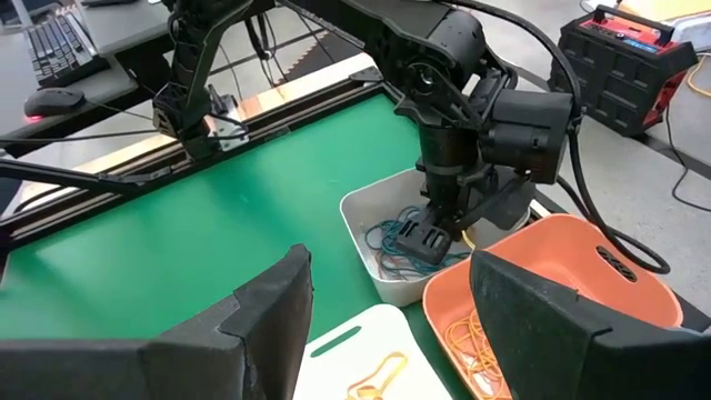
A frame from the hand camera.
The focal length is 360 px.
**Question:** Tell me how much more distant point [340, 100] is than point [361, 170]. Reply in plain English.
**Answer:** 11.6 centimeters farther.

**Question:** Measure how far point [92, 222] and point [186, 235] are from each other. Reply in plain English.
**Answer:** approx 19.7 centimeters

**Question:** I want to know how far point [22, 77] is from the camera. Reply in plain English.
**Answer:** That's 87.2 centimeters.

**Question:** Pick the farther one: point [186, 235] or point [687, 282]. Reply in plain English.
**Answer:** It's point [687, 282].

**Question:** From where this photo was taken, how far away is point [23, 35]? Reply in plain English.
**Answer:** Approximately 103.0 centimeters.

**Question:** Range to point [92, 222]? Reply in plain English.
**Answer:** 61.7 centimeters, roughly.

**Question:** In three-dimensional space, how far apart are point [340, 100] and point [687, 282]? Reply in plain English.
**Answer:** Straight line: 134.5 centimeters.

